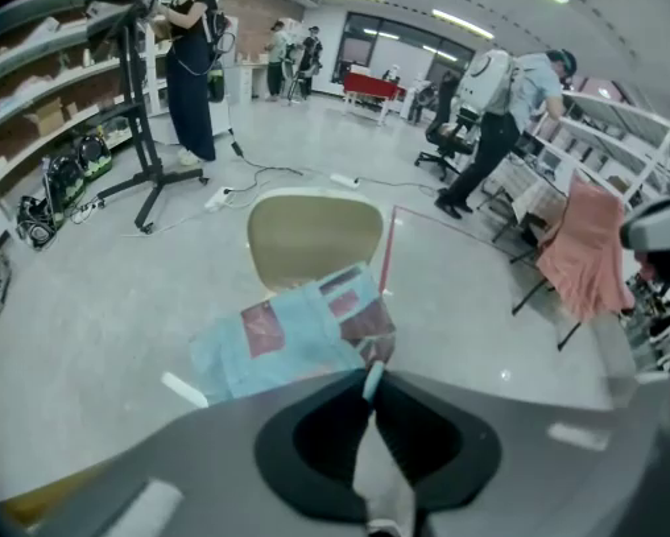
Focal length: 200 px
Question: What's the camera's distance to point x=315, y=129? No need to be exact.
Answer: It's 7 feet away.

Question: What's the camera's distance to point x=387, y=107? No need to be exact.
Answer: It's 10 feet away.

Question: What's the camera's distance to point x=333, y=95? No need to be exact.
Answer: It's 15 feet away.

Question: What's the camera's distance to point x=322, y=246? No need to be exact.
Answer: It's 1 foot away.

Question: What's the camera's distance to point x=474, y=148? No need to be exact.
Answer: It's 6 feet away.

